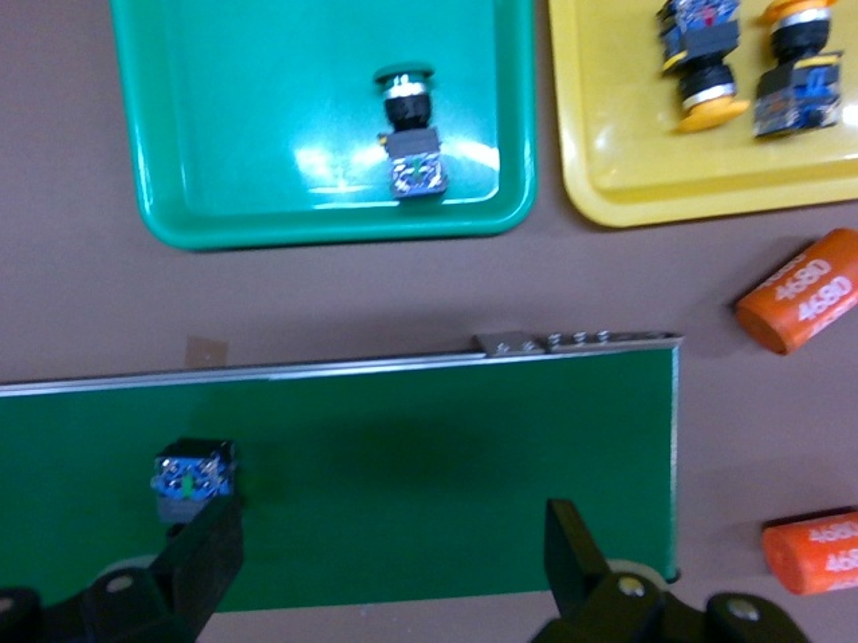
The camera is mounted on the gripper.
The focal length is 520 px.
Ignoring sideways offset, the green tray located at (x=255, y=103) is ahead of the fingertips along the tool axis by 19.9 cm.
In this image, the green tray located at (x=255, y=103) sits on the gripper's left.
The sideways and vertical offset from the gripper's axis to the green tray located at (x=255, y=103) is 10.4 cm to the left and 18.3 cm up.
